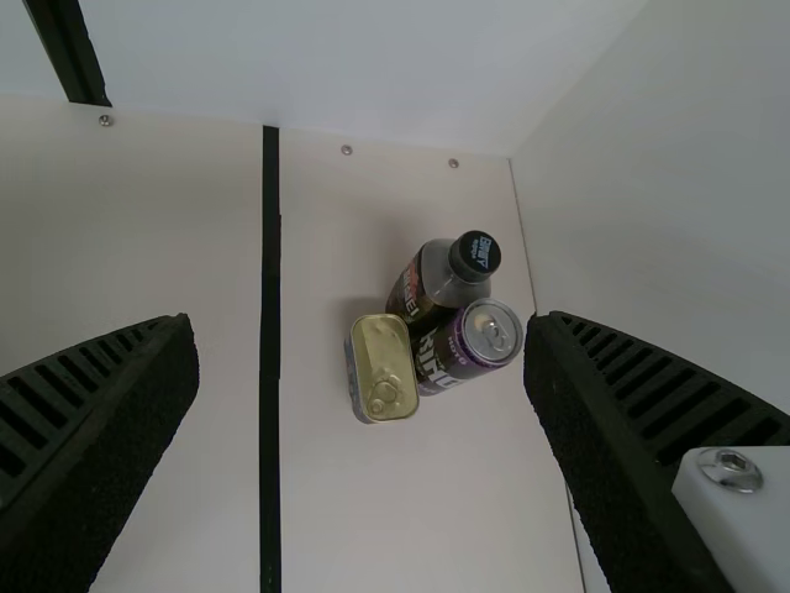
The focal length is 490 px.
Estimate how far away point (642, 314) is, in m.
0.439
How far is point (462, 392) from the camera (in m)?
0.520
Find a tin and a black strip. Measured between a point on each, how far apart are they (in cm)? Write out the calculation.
Tin: at (382, 368), depth ≈ 45.1 cm
Black strip: at (269, 372), depth ≈ 46.5 cm
Offset in the image plane ≈ 10.8 cm
Depth offset = 46.5 − 45.1 = 1.4 cm
Distance = √(offset in the image plane² + depth offset²) = √(10.8² + 1.4²) = 10.9 cm
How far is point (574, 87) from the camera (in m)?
0.533
